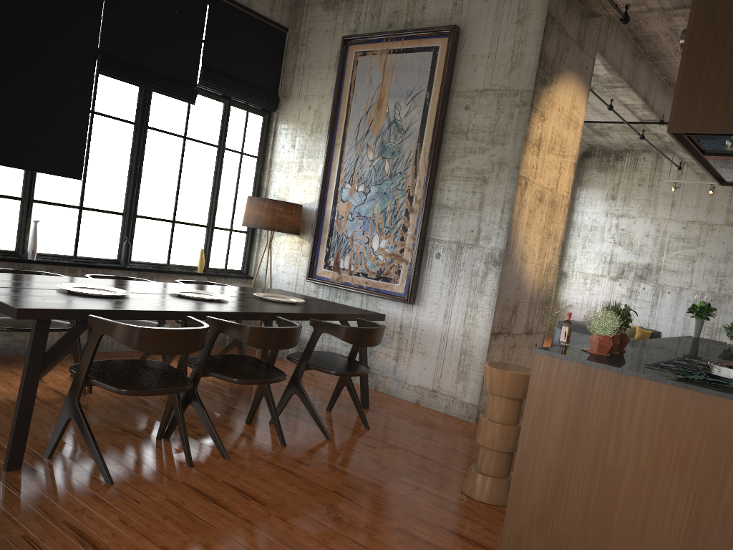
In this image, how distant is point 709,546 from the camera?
306cm

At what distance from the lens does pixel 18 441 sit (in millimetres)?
3874

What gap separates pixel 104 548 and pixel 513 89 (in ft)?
18.4

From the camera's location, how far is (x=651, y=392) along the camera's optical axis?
128 inches

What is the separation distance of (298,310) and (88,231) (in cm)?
287

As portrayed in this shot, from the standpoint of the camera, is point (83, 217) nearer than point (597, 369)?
No

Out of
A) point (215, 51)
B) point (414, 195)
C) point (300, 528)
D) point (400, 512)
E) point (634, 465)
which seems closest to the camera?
point (634, 465)

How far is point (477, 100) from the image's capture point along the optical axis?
686cm

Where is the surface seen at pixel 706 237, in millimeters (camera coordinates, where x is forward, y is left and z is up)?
(15467, -8298, 1415)

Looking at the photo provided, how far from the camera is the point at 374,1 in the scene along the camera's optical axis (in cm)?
778

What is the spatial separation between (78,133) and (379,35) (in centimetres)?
357

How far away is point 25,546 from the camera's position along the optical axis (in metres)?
3.06

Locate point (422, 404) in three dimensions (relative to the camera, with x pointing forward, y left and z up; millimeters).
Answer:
(7156, -634, -1234)

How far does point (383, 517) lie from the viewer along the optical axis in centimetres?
403

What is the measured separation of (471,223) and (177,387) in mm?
3854

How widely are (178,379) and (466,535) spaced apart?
84.7 inches

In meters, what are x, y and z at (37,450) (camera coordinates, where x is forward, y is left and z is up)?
(4.21, 2.18, -1.03)

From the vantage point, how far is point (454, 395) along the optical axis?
22.7 feet

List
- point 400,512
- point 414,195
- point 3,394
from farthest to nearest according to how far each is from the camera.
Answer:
point 414,195 → point 3,394 → point 400,512

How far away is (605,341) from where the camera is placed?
379 cm

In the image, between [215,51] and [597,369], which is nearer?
[597,369]

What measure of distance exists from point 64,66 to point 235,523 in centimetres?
514
